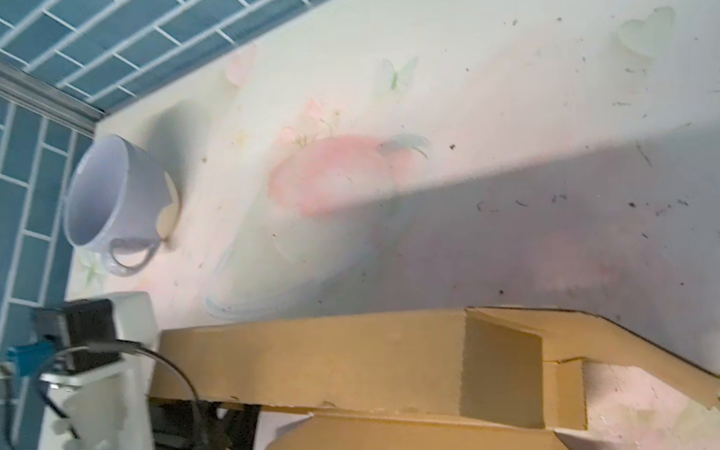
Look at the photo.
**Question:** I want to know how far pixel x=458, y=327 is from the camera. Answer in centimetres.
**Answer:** The depth is 17.7 cm.

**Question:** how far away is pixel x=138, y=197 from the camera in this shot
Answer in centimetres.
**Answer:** Its depth is about 51.7 cm.

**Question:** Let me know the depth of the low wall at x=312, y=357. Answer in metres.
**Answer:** It's 0.215 m away.

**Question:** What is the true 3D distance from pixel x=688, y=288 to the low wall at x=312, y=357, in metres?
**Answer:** roughly 0.214 m

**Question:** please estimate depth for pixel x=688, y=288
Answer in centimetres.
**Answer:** The depth is 25.7 cm.

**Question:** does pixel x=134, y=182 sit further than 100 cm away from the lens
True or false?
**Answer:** False.

